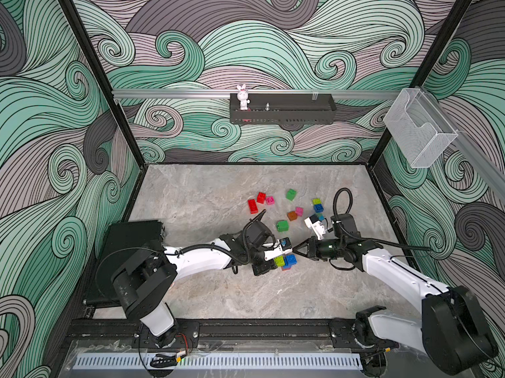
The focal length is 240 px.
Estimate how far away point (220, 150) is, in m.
1.213
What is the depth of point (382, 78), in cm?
94.1
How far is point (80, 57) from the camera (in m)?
0.823
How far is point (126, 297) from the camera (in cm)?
44.4
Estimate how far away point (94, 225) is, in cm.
90.5
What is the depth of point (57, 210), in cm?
72.8
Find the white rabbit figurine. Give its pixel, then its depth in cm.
(242, 94), 90.6 cm
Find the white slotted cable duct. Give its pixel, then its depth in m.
(83, 360), 0.711 m
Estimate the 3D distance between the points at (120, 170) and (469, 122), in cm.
129.9
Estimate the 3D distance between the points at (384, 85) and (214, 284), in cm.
100.7
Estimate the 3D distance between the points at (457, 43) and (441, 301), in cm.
81.7
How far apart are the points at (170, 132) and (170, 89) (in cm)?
21.6
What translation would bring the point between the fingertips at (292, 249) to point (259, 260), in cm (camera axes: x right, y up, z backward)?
-11.8, -0.7, 9.1
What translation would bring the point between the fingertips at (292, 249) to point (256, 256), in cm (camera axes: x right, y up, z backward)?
-12.6, 0.9, 10.1
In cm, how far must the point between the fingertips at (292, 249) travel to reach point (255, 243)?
20.0
